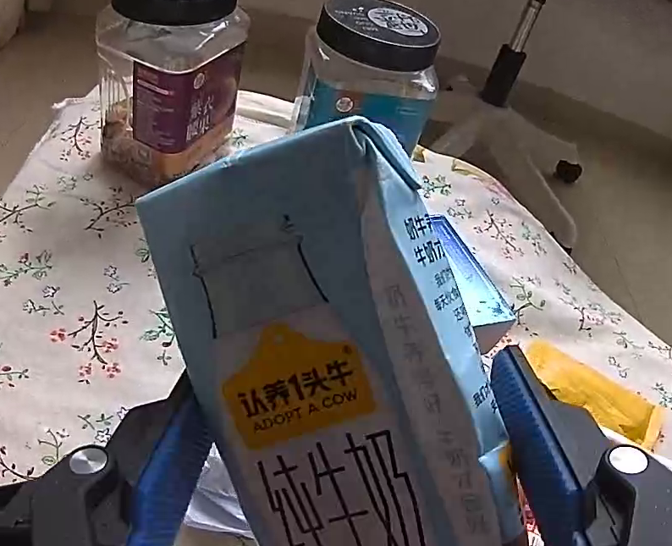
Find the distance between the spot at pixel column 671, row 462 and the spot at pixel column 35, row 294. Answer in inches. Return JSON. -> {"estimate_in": 18.8}
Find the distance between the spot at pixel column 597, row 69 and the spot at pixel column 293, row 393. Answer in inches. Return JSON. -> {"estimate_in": 56.6}
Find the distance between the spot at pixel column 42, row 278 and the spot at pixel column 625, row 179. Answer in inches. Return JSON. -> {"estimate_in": 52.9}
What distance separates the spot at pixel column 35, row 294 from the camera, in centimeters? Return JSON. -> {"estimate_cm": 30.4}
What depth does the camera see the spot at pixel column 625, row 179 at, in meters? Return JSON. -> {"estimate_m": 1.215}
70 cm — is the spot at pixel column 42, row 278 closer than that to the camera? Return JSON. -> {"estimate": true}
